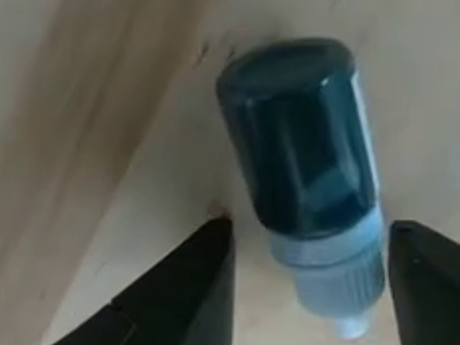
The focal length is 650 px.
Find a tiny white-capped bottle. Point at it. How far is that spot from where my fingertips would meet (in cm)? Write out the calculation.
Where the fingertips would meet: at (327, 257), depth ≈ 10.9 cm
Tiny white-capped bottle: at (288, 88), depth ≈ 8.9 cm
Forward = object depth - fingertip depth = 8.9 - 10.9 = -2.0 cm
Right of the fingertips ≈ -0.7 cm
Down from the fingertips ≈ -2.7 cm
Straight-line distance = √(forward² + right² + down²) = √((-2.0)² + (-0.7)² + (-2.7)²) = 3.4 cm
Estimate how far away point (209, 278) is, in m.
0.083
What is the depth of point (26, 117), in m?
0.097
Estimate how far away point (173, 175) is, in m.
0.104
